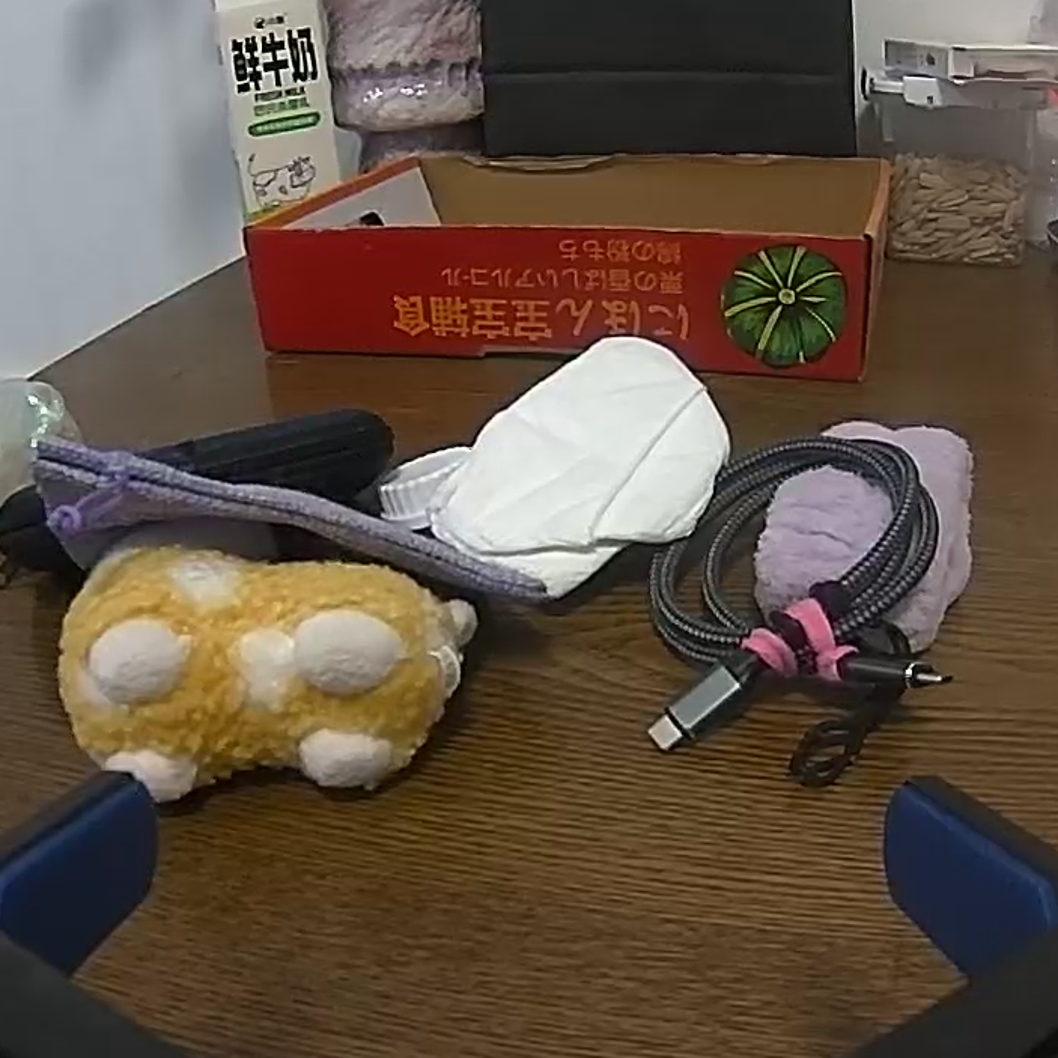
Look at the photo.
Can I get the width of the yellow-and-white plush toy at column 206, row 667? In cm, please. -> 5 centimetres
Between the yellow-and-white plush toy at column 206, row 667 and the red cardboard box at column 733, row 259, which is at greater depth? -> the red cardboard box
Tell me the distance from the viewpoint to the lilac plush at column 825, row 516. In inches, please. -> 12 inches
